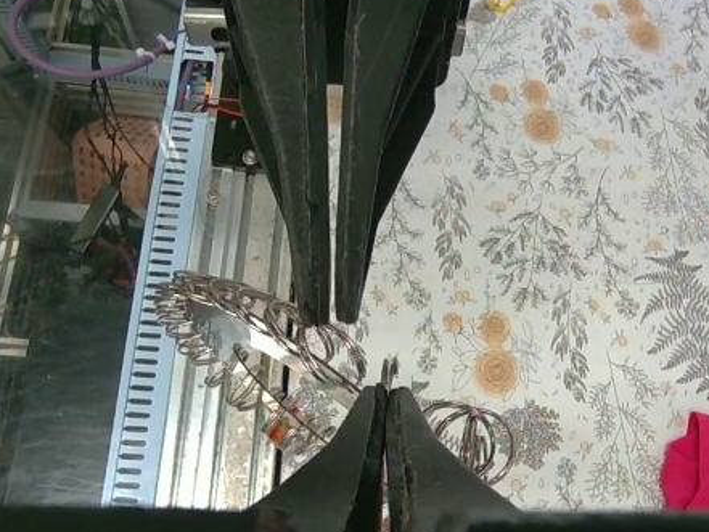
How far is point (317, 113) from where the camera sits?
0.457 ft

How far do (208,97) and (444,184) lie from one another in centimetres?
23.8

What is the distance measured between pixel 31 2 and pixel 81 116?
135 mm

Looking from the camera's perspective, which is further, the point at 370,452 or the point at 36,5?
the point at 36,5

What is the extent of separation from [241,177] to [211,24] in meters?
0.416

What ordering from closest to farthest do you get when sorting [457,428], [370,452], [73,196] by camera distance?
[370,452] → [457,428] → [73,196]

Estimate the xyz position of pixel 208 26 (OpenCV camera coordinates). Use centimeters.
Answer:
(-4.0, -6.5, 17.9)

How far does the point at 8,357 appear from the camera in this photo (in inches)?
20.21

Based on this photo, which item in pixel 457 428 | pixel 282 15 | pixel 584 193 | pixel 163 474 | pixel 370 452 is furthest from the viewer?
pixel 584 193

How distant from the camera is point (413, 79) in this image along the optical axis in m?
0.146

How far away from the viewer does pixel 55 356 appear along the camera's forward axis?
1.697ft

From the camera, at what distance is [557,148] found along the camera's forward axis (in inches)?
24.98

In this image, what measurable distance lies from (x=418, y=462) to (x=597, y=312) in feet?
1.737

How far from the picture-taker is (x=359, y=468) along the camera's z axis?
0.297ft

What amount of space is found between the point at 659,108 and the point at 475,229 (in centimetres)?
26.1

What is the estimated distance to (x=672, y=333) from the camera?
575 mm

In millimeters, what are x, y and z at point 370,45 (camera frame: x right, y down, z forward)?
(3, -44, 131)

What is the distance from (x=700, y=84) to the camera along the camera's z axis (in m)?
0.683

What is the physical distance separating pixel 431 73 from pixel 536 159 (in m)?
0.479

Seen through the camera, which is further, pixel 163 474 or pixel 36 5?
pixel 36 5

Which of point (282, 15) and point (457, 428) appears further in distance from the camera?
point (457, 428)

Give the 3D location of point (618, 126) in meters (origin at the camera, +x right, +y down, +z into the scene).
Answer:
(0.275, -0.146, 0.652)

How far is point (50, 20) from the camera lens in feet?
2.071
